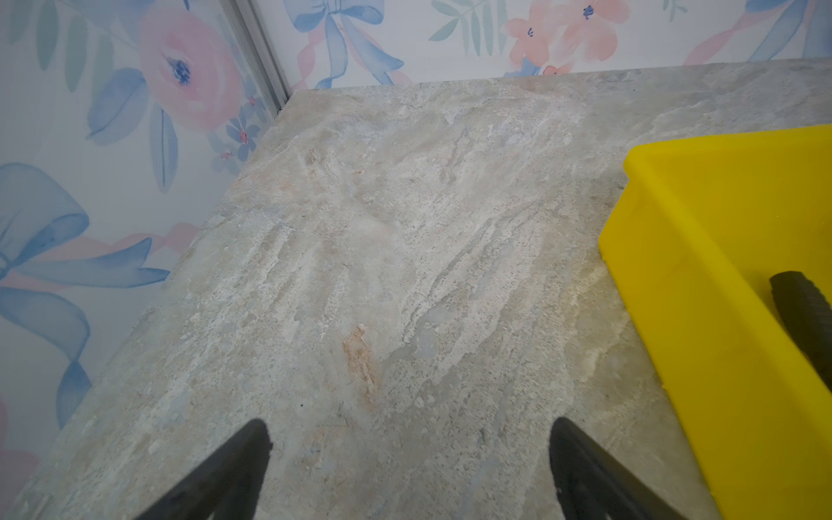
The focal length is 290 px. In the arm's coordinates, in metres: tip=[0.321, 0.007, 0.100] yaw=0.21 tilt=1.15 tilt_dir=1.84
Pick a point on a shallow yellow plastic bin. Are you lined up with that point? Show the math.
Shallow yellow plastic bin: pixel (720, 217)
Where the gripper would land if lowered vertically: (428, 469)
Error right in the image ≈ 0.222 m
Error up in the image ≈ 0.136 m
Image right, in the arm's axes = (cos(yaw), sin(yaw)) = (cos(0.21), sin(0.21)) = (0.978, 0.208)
Image up, in the arm's axes = (-sin(yaw), cos(yaw)) = (-0.208, 0.978)
Move = error right × image right + error up × image up = 0.222 × (0.978, 0.208) + 0.136 × (-0.208, 0.978) = (0.189, 0.179) m
Target = tip + move = (0.321, 0.007) + (0.189, 0.179) = (0.510, 0.186) m
Distance to move = √(0.189² + 0.179²) = 0.260 m
Lined up (within 0.02 m)? 0.260 ≥ 0.02, so no
